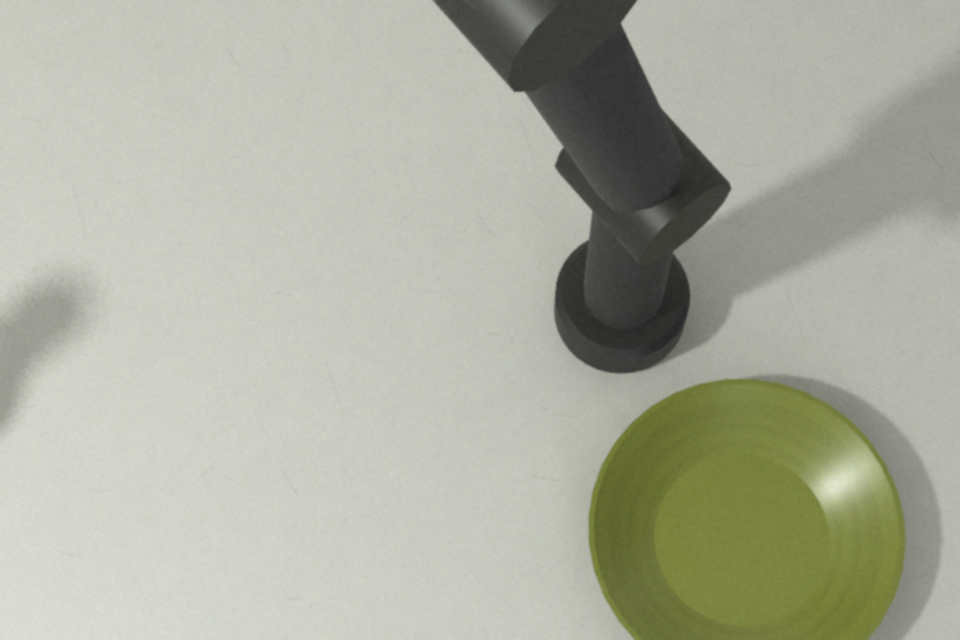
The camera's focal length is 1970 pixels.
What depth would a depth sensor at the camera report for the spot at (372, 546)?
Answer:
Around 105.5 centimeters.
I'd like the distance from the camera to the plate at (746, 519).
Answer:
Around 105.3 centimeters.
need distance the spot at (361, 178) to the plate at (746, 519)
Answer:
Around 29.0 centimeters.
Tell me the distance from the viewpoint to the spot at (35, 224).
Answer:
Around 111.6 centimeters.
